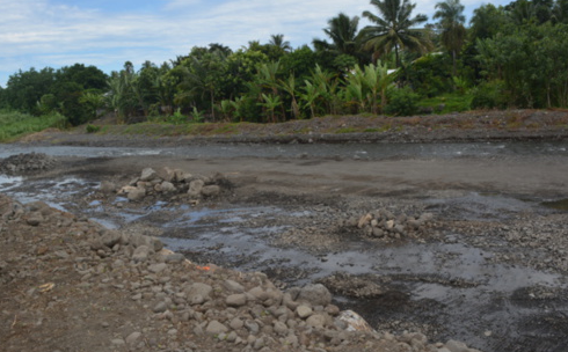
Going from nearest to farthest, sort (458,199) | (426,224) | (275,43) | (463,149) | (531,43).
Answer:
1. (426,224)
2. (458,199)
3. (463,149)
4. (531,43)
5. (275,43)

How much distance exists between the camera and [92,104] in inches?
2368

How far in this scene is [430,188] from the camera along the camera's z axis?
1383 cm

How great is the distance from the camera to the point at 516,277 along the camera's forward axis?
7255 millimetres

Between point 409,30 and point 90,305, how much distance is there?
37804 millimetres

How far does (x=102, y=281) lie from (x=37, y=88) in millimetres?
74949

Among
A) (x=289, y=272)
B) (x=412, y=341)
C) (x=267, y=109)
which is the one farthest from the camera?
(x=267, y=109)

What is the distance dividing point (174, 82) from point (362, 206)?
40.0 meters

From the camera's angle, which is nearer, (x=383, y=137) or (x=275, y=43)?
(x=383, y=137)

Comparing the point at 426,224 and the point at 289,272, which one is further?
the point at 426,224

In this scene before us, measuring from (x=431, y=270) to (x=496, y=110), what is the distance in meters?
23.0

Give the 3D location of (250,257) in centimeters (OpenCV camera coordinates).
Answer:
(-61, 150, 920)

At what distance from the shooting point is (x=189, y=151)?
32.0 m

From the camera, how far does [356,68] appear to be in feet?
108

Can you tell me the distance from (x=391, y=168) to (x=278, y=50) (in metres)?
28.6

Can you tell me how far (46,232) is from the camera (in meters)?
8.93

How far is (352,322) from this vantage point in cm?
570

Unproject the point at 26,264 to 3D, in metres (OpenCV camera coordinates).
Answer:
(-3.65, 1.25, 7.12)

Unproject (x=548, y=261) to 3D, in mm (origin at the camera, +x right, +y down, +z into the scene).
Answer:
(4069, 1307, 7655)

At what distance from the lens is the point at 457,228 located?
31.9ft

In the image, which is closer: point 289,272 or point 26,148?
point 289,272

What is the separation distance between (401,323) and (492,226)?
445 centimetres

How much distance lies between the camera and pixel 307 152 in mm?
26233
